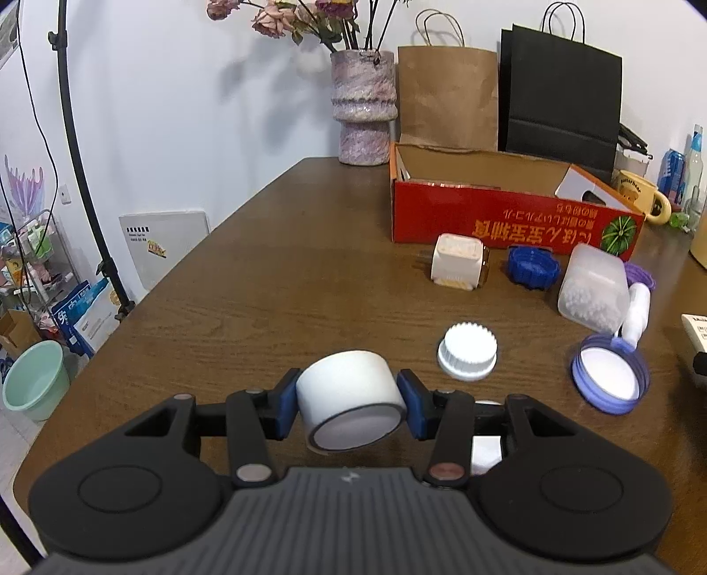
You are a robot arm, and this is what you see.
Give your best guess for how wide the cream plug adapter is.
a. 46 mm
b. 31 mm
a. 46 mm
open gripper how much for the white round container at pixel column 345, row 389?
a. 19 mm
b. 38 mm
b. 38 mm
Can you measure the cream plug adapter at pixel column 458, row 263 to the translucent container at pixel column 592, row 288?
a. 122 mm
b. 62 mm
a. 122 mm
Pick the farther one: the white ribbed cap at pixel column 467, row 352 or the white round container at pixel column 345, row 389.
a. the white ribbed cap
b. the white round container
a. the white ribbed cap
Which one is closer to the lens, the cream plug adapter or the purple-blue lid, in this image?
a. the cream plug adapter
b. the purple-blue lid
b. the purple-blue lid
